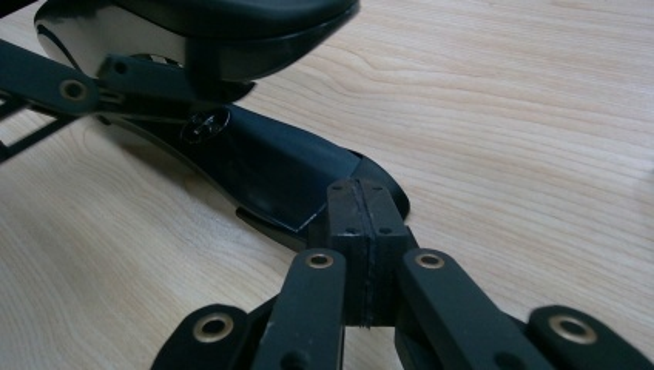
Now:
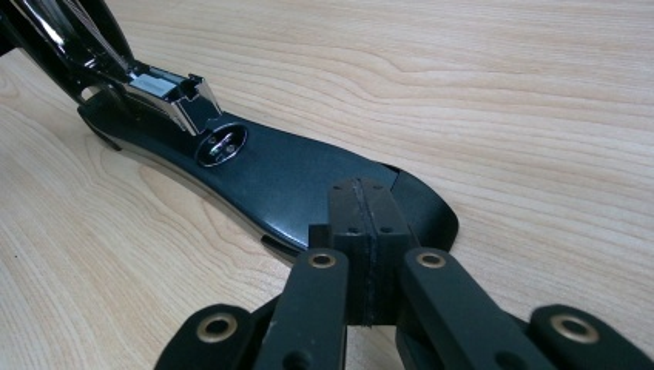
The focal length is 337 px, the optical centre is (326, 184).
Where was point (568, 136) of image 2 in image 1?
[512, 133]
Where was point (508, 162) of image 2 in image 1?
[460, 153]
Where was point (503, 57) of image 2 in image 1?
[465, 61]
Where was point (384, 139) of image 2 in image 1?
[354, 129]
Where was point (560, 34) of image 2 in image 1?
[515, 44]
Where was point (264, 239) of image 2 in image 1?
[240, 211]
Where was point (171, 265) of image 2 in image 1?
[153, 237]
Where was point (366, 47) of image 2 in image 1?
[343, 44]
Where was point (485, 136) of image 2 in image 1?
[442, 130]
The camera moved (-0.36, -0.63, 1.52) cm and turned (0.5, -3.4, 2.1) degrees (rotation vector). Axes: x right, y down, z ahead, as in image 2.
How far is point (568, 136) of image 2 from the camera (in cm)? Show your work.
In image 1: (512, 133)
Lens distortion: small
With the camera's turn undone = (512, 133) rotated by (-0.5, 3.4, -2.1) degrees = (537, 127)
Parallax in x = 537 − 568 = -31 px
Pixels from centre = 537 − 326 = 211 px
Depth = (focal length × move right − pixels from centre × move ahead) ÷ parallax = (337 × (-0.36) − 211 × 1.52) ÷ (-31) = (-121.32 − 320.72) ÷ (-31) = -442.04 ÷ (-31) = 14.3 cm
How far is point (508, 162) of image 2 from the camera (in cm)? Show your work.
In image 1: (460, 153)
Lens distortion: small
With the camera's turn undone = (460, 153) rotated by (-0.5, 3.4, -2.1) degrees = (482, 150)
Parallax in x = 482 − 508 = -26 px
Pixels from centre = 482 − 326 = 156 px
Depth = (focal length × move right − pixels from centre × move ahead) ÷ parallax = (337 × (-0.36) − 156 × 1.52) ÷ (-26) = (-121.32 − 237.12) ÷ (-26) = -358.44 ÷ (-26) = 13.8 cm
